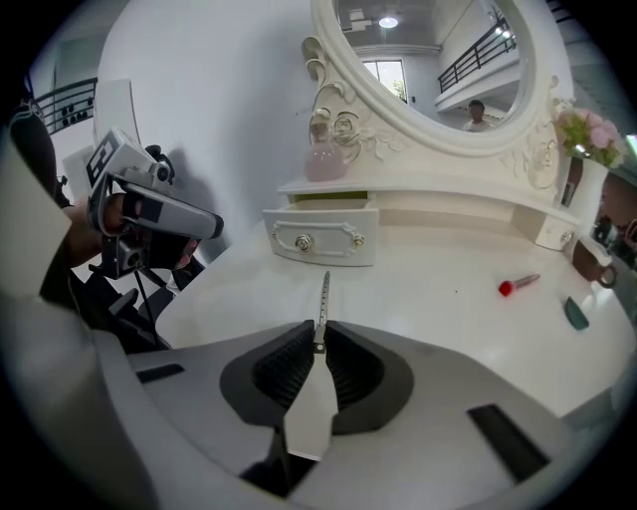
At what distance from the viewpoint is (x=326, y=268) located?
21.4cm

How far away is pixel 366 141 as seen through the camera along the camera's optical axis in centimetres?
27.3

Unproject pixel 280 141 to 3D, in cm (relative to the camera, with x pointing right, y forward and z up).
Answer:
(-11.3, 36.0, 30.4)

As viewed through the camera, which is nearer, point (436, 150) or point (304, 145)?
point (436, 150)

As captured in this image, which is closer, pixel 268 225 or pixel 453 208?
pixel 268 225

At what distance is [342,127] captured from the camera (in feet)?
0.833

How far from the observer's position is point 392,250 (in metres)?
0.223

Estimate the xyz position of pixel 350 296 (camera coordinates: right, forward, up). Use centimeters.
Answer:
(3.5, 16.9, -5.3)

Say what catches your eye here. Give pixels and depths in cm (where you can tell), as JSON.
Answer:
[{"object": "pink flower vase", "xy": [582, 149]}, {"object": "ornate oval mirror", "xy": [438, 71]}, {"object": "drawer", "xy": [321, 236], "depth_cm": 19.3}]

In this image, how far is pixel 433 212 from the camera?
0.305 meters

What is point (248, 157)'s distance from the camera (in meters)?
0.414

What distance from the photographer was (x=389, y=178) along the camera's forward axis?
0.232m

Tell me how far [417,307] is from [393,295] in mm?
30

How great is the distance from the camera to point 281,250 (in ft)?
0.801

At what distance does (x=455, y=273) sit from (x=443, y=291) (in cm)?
4.3

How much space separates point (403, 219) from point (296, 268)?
247 mm

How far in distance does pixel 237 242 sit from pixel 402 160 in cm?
41.2

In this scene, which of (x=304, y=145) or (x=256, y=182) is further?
(x=256, y=182)
